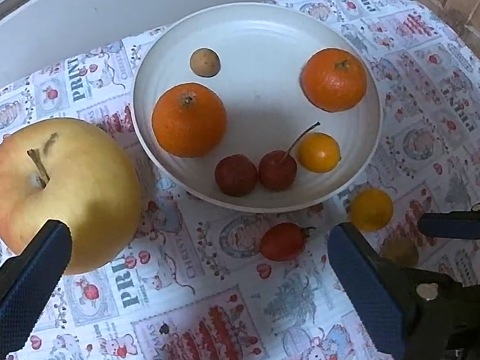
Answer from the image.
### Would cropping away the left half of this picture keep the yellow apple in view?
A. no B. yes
A

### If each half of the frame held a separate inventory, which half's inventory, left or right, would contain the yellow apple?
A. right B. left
B

